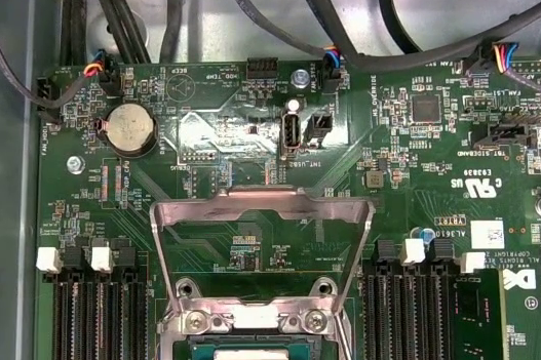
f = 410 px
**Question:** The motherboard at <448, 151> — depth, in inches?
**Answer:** 6.5

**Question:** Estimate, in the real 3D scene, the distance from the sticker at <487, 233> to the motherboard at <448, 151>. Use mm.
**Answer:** 37

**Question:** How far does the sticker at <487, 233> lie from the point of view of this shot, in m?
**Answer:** 0.163

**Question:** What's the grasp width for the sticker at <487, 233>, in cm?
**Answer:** 1.3

